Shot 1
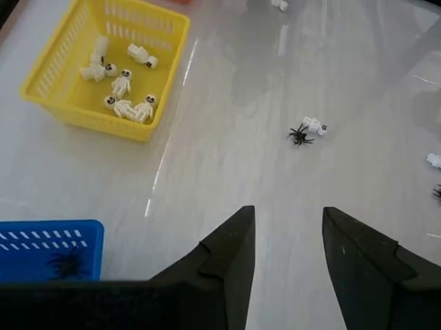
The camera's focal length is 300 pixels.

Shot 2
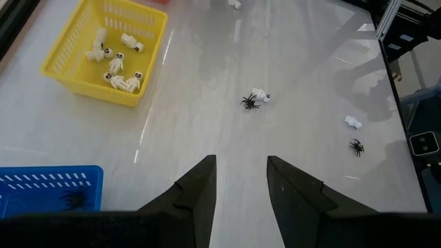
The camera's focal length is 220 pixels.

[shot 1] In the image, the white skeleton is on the left.
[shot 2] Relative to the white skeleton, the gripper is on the right.
